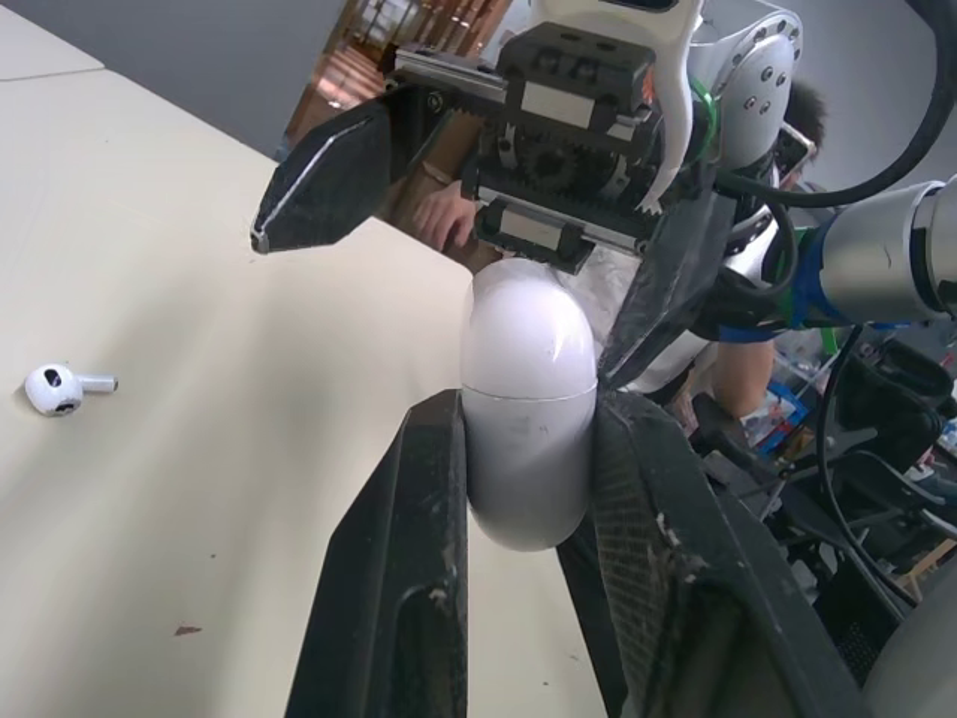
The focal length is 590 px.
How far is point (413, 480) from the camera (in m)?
0.070
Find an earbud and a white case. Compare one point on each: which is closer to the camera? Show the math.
Earbud: pixel (56, 389), depth ~ 20.9 cm
White case: pixel (524, 404), depth ~ 8.3 cm
Compare the depths: 8.3 < 20.9
Closer to the camera: white case
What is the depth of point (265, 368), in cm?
30.4
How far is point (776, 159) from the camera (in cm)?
28.3
